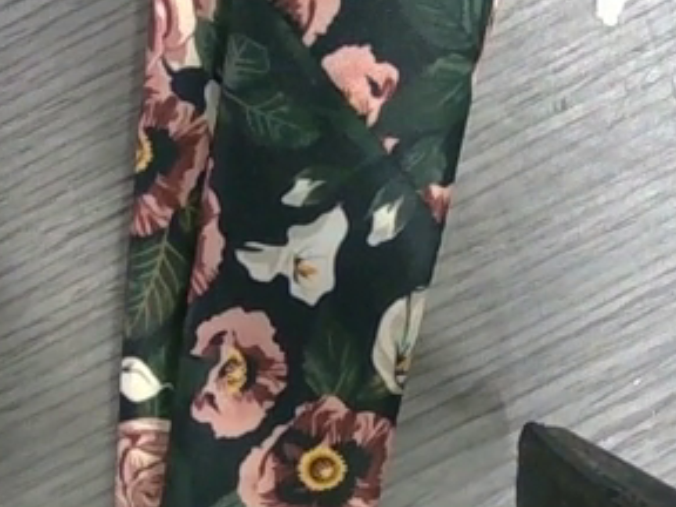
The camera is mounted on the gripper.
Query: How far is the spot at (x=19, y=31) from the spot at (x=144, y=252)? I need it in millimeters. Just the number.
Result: 33
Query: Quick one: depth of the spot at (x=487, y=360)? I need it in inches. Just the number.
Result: 6.1
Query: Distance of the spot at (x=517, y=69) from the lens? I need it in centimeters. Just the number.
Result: 14.4
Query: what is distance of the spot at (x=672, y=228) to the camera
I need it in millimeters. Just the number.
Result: 155
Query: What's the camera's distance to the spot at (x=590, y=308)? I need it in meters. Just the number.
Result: 0.156
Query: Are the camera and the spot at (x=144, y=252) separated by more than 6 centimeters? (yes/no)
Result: yes
